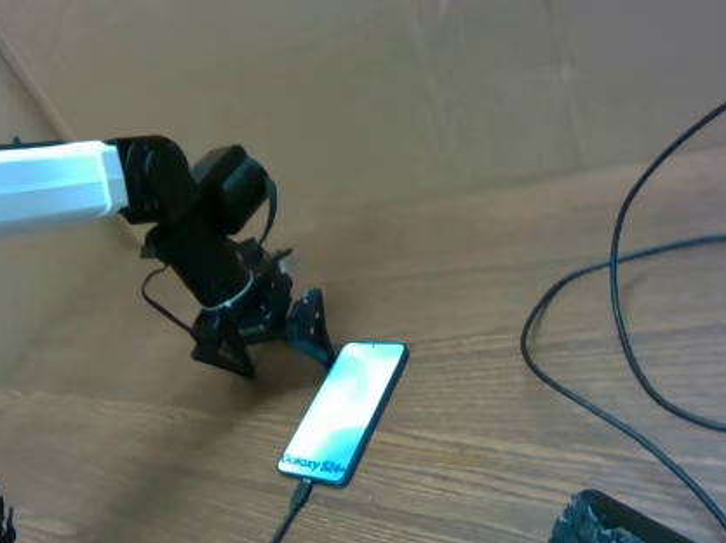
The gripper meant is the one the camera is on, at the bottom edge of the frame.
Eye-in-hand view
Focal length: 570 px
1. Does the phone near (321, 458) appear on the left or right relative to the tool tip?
right
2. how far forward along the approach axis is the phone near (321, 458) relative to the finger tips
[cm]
32.0 centimetres
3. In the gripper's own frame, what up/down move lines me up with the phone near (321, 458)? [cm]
down by 24.9 centimetres
